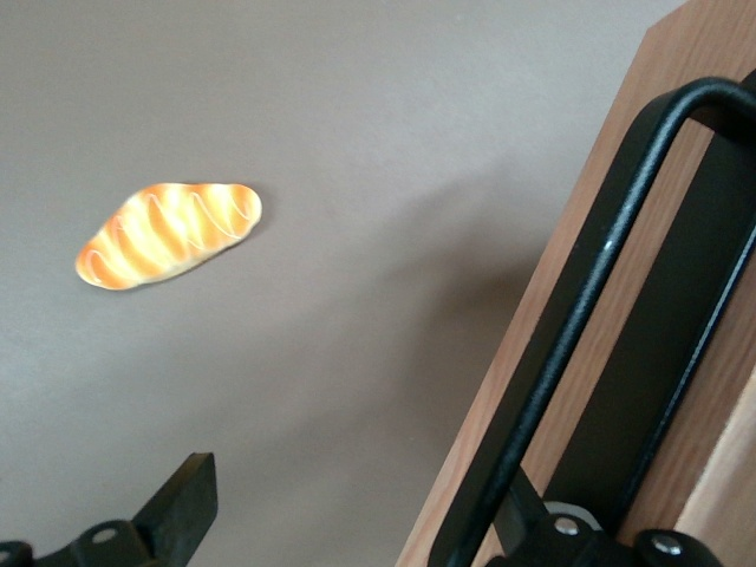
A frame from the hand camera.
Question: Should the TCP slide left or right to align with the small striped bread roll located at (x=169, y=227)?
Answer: Left.

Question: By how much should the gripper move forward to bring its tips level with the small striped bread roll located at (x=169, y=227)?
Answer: Around 16.3 cm.

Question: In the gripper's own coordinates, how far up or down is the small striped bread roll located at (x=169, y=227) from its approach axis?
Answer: 7.0 cm up.

